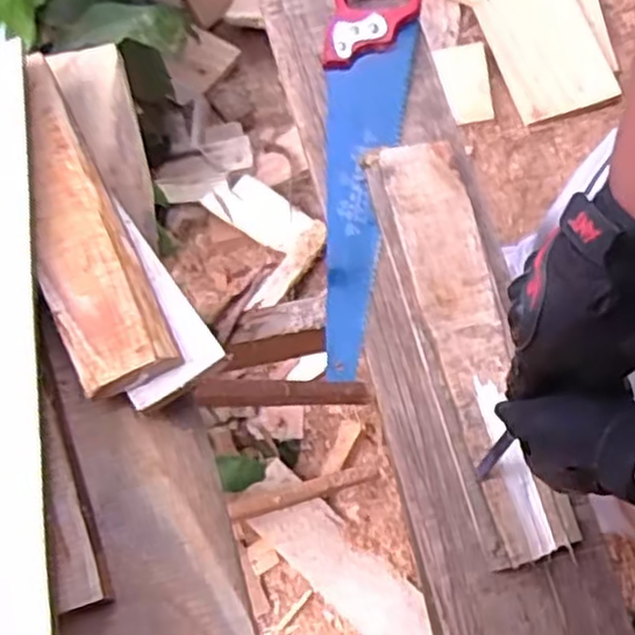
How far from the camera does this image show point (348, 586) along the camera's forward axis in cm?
129.9

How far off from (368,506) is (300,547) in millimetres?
149

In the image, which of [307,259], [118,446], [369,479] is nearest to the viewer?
[118,446]

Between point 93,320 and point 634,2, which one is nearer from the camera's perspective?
point 93,320

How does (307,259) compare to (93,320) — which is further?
(307,259)

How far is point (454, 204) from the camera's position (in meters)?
0.728

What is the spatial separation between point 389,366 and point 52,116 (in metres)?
0.428

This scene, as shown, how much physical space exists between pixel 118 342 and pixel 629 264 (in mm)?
451

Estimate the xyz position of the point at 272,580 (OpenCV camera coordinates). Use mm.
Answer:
(-87, 515, 1445)

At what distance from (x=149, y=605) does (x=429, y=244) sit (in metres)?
0.404

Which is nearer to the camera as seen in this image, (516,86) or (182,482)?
(182,482)

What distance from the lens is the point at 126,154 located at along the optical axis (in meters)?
0.853

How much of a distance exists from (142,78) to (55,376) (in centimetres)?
89.1

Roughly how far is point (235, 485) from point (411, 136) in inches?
27.32

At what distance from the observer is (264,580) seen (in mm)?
1450

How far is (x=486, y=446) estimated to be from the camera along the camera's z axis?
632mm

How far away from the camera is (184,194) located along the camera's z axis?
1595mm

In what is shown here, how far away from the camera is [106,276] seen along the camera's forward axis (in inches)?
28.23

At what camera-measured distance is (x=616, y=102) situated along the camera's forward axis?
4.962ft

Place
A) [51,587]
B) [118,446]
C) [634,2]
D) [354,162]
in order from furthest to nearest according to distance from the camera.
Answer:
[634,2], [354,162], [118,446], [51,587]

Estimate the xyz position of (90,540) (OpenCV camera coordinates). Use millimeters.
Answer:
(-190, 189, 643)

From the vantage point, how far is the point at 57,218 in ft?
2.494

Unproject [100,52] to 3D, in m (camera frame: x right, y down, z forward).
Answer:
(-0.233, -0.284, 0.905)
